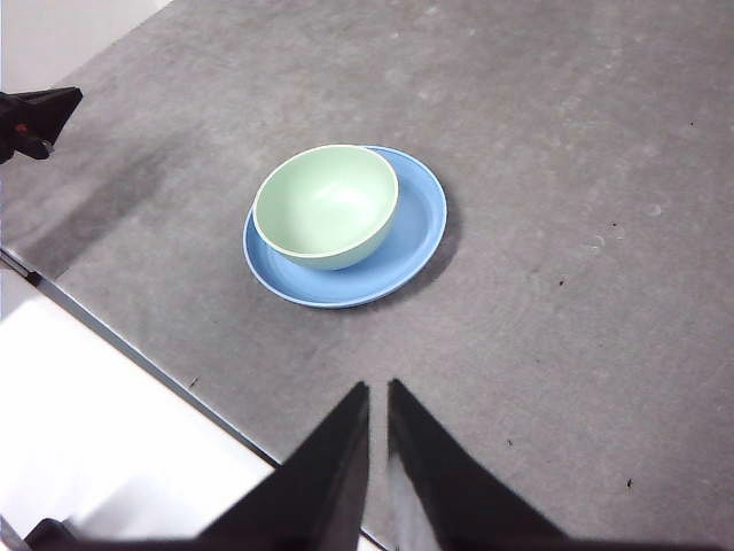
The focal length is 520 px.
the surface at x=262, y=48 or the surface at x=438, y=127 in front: the surface at x=438, y=127
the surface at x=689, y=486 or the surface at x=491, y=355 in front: the surface at x=689, y=486
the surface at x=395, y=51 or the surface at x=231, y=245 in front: the surface at x=231, y=245
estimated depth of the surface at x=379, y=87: 64.5 cm
